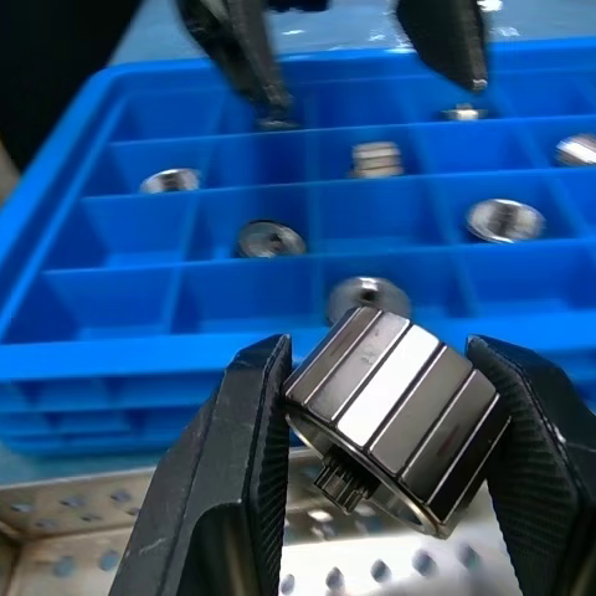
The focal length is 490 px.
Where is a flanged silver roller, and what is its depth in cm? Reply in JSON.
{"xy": [405, 422], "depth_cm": 7.4}
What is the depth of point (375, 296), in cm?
18.7
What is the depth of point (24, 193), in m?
0.198
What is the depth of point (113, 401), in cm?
14.9
